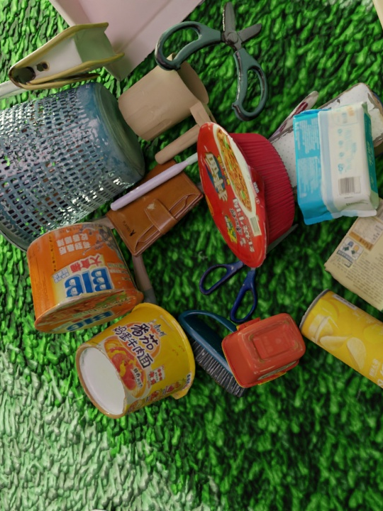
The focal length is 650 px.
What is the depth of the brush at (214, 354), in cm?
88.8
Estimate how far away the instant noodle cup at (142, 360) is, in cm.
87.7
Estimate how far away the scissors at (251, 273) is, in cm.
90.0
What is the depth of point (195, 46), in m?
0.87
